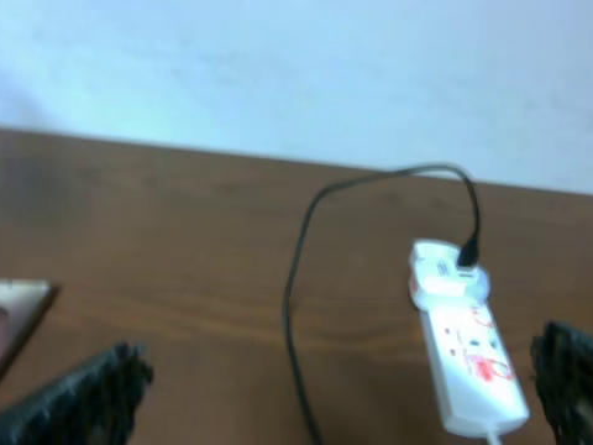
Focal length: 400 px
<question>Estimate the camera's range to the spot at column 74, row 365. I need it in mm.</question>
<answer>Roughly 338 mm from the viewpoint.</answer>
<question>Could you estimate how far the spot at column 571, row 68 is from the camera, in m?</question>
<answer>The camera is 0.516 m from the spot at column 571, row 68.</answer>
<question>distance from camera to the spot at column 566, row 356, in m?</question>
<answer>0.076 m or so.</answer>
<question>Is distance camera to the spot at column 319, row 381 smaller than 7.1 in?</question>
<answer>no</answer>
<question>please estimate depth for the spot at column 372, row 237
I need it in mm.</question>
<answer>Somewhere near 490 mm.</answer>
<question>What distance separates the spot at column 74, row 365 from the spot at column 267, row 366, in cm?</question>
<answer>Around 15.6 cm.</answer>
